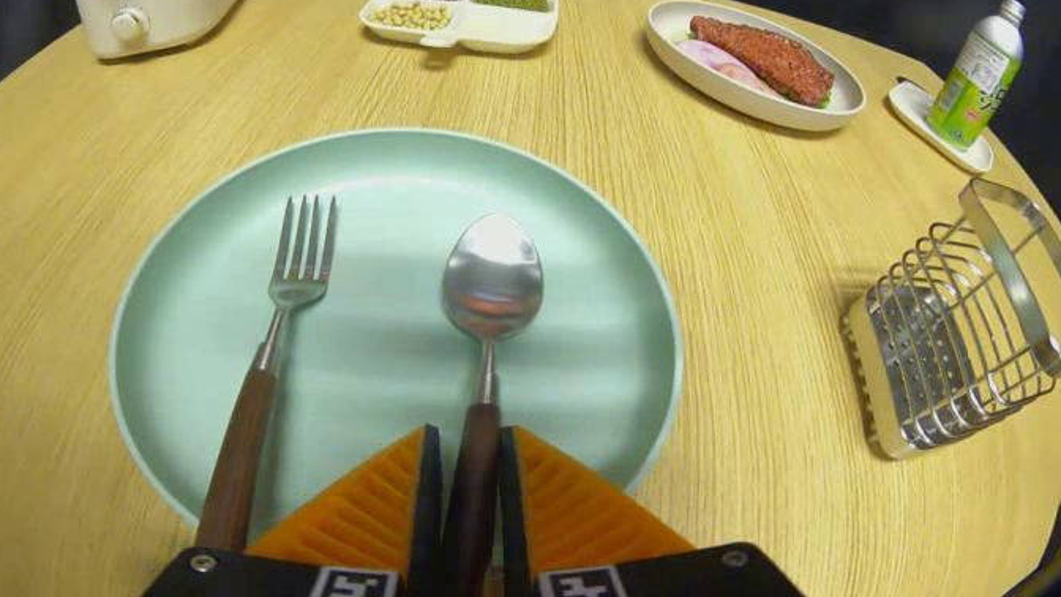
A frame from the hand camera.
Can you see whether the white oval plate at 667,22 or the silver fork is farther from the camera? That's the white oval plate.
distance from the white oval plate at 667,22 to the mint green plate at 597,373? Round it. Straight line: 0.37m.
